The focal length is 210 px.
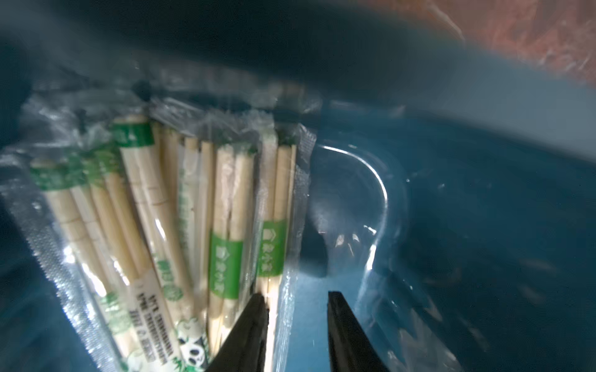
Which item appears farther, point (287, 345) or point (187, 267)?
point (287, 345)

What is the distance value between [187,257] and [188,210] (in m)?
0.018

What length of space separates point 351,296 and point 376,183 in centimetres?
6.0

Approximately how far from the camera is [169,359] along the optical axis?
86 millimetres

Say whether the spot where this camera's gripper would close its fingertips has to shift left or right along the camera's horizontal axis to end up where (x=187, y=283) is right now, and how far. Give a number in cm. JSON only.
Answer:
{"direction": "left", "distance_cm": 4.2}

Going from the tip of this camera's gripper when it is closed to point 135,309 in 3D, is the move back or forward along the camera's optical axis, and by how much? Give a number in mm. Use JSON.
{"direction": "back", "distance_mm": 19}

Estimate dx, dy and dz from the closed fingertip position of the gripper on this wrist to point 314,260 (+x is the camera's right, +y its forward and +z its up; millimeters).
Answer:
(9, 6, 16)

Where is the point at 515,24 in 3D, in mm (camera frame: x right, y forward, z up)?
(84, 80, 58)

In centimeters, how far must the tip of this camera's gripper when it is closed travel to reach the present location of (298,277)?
1.1

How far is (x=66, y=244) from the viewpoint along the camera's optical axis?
0.072 m

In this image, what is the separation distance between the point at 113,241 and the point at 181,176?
3.0 centimetres

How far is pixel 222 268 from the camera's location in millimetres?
81

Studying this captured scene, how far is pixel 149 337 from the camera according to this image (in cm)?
8.1

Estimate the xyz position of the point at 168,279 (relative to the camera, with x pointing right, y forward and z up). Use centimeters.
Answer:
(-4.8, 7.8, -3.3)

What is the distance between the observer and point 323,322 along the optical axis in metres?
0.115

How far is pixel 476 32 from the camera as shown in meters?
0.079

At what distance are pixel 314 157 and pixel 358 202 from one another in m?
0.029

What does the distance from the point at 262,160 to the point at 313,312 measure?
83 mm

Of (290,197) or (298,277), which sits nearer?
(290,197)

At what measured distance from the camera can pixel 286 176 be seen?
7.9 cm

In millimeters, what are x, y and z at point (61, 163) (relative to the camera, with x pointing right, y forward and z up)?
(-75, 66, 7)

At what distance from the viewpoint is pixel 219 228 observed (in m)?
0.078

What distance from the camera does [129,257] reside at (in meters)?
0.073

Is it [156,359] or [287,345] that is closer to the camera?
[156,359]

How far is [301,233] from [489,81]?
9.9 centimetres
